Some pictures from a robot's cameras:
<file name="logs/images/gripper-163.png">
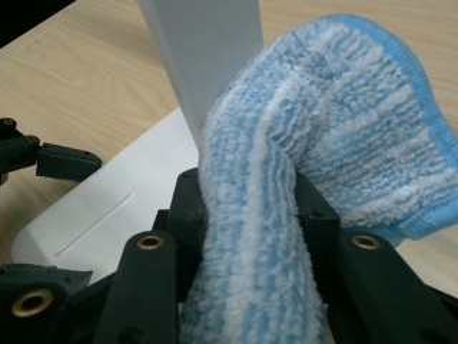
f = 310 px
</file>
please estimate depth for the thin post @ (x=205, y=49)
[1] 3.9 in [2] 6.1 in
[1] 3.9 in

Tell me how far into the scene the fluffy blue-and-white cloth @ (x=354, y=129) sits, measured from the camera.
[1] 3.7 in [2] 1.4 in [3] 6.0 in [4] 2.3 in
[1] 3.7 in

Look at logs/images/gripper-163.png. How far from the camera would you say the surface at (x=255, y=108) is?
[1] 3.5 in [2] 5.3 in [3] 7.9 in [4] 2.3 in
[1] 3.5 in

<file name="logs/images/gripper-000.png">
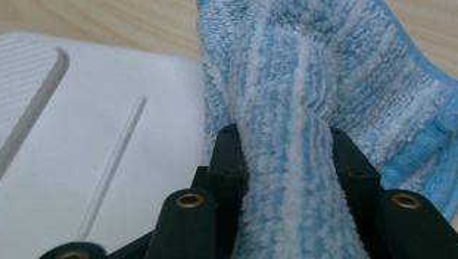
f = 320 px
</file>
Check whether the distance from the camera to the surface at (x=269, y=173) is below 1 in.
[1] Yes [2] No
[2] No

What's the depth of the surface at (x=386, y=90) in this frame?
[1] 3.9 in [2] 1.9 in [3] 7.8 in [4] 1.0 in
[1] 3.9 in

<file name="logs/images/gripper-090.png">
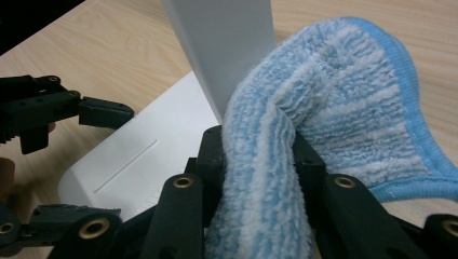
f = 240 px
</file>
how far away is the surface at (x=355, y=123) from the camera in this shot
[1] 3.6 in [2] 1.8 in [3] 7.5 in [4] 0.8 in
[1] 3.6 in

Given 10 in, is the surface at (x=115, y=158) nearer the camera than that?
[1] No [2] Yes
[2] Yes

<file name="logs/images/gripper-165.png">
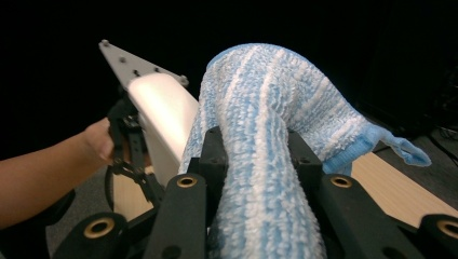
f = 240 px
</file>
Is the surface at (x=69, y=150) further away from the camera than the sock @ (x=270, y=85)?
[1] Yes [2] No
[1] Yes

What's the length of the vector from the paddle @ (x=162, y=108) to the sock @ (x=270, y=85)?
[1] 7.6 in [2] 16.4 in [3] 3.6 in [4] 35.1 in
[3] 3.6 in

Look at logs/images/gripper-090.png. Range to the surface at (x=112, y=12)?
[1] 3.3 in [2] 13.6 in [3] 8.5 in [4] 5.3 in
[2] 13.6 in

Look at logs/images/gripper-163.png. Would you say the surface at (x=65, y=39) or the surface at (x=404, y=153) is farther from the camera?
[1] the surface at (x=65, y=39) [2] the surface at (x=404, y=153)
[1] the surface at (x=65, y=39)

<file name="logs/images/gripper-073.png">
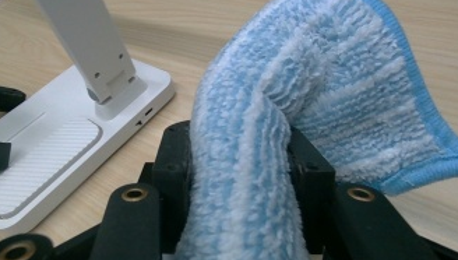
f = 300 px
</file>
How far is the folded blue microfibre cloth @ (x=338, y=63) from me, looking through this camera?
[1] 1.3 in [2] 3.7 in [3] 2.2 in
[2] 3.7 in

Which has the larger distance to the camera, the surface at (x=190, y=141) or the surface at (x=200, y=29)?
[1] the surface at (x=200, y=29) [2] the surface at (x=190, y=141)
[1] the surface at (x=200, y=29)

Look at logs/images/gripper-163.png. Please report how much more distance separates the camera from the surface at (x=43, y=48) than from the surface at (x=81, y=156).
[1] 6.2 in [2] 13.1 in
[1] 6.2 in

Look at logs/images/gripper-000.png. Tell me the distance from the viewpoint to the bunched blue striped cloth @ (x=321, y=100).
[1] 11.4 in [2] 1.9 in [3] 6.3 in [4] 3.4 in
[4] 3.4 in

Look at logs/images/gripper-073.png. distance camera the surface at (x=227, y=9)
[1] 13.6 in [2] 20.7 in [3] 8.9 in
[1] 13.6 in

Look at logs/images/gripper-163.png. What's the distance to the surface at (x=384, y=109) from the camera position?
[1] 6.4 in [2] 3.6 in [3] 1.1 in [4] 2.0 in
[2] 3.6 in

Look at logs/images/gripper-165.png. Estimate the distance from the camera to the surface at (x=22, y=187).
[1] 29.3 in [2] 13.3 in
[2] 13.3 in

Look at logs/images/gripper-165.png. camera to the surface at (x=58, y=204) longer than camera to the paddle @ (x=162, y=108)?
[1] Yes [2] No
[1] Yes

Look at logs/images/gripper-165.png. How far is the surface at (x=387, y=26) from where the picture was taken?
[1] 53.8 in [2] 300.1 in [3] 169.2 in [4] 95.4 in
[1] 53.8 in

